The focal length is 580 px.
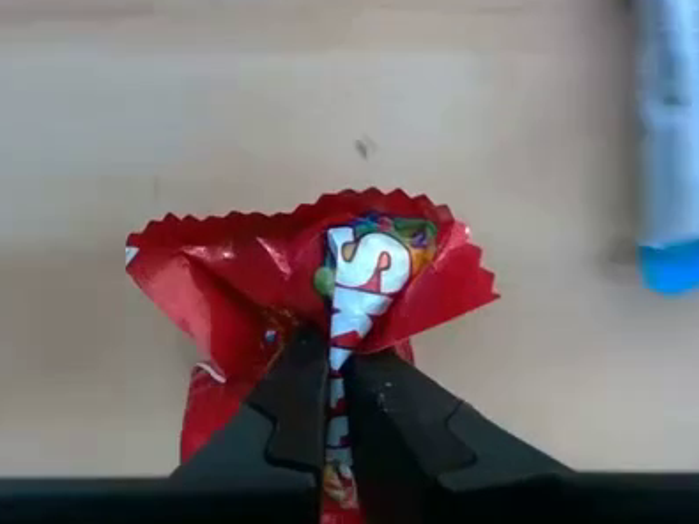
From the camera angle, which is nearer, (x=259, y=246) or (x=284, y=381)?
(x=284, y=381)

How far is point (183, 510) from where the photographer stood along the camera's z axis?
3.4 centimetres

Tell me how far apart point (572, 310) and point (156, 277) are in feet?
0.347

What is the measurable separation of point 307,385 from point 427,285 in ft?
0.105

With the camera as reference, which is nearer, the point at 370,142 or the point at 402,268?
the point at 402,268

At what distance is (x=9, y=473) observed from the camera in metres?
0.136

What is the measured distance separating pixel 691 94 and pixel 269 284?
10.5 cm

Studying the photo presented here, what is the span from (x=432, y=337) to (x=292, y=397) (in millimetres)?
78

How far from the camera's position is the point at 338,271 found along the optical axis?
0.100m

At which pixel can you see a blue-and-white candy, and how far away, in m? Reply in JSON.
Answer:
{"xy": [694, 110], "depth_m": 0.137}

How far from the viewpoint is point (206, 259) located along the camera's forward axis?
104mm

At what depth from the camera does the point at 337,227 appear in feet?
0.340

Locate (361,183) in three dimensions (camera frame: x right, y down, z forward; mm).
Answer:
(3, -19, 140)

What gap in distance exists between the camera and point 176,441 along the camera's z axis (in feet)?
0.465

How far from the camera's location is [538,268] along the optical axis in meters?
0.151

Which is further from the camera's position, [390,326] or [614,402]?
[614,402]

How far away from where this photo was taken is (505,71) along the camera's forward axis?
14.2 centimetres

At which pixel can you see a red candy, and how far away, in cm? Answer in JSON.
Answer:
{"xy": [340, 285], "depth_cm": 9.9}

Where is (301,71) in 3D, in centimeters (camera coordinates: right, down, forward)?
(-1.1, -4.4, 13.4)
